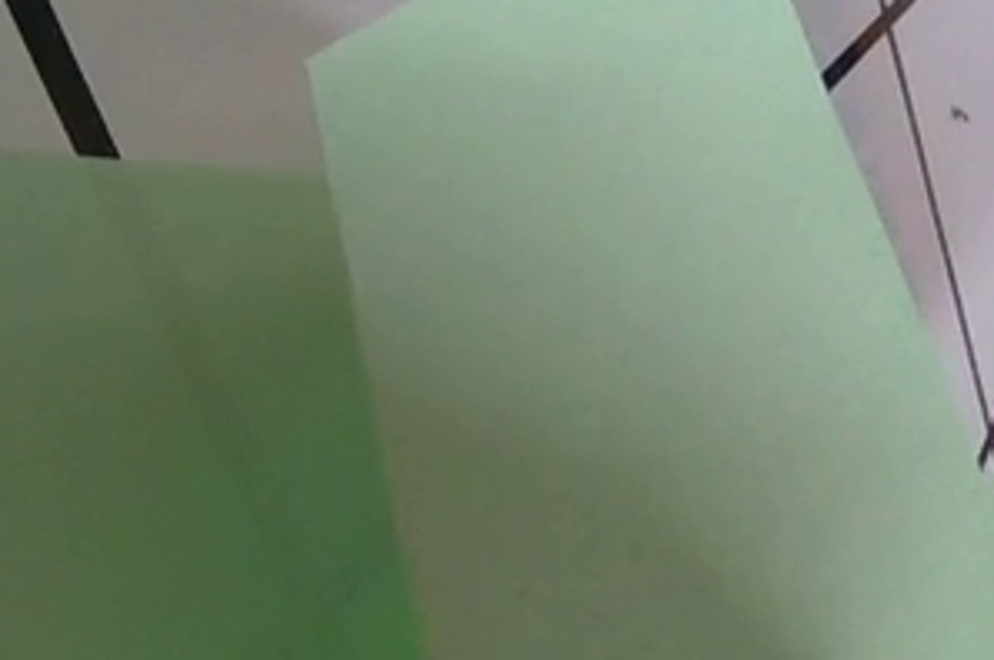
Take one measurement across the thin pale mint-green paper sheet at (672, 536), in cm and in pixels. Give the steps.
Real size ≈ 4.2 cm
Endpoints: (427, 639), (960, 417)
Apparent size = √((960 − 427)² + (639 − 417)²) = 577 px
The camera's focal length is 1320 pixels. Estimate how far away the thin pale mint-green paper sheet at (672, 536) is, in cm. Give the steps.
Distance = focal length × real size / apparent size = 1320 × 4.2 / 577 = 9.6 cm
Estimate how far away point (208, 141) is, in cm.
11.6
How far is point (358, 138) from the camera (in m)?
0.093
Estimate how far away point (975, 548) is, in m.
0.097
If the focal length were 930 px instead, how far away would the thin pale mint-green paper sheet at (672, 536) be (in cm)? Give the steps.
Distance = focal length × real size / apparent size = 930 × 4.2 / 577 = 6.8 cm
